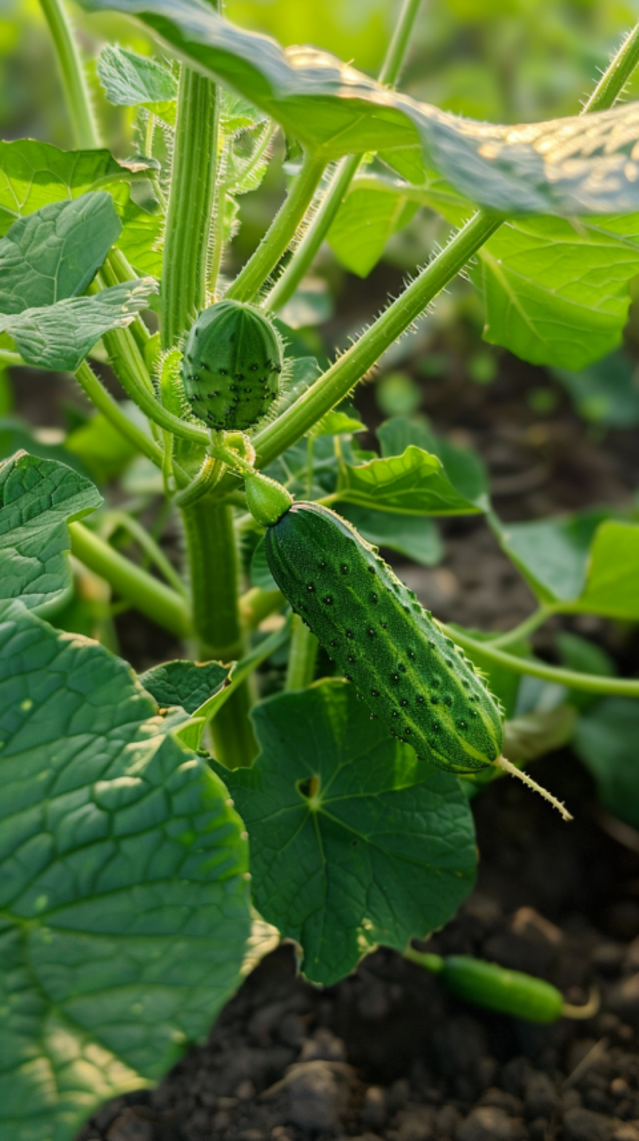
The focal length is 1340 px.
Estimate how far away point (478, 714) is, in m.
0.39
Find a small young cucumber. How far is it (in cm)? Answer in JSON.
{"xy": [382, 639], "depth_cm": 38.4}
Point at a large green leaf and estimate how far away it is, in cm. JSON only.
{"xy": [348, 830], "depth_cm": 42.8}
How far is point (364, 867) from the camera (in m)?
0.42
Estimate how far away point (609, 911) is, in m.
0.56
